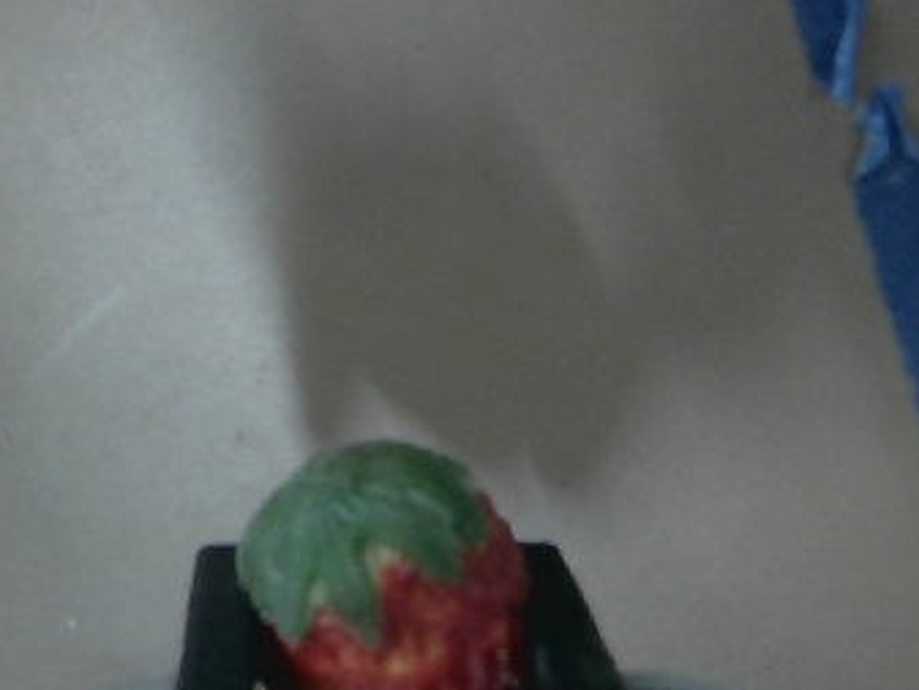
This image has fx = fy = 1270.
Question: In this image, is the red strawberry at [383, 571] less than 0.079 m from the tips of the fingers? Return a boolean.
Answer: True

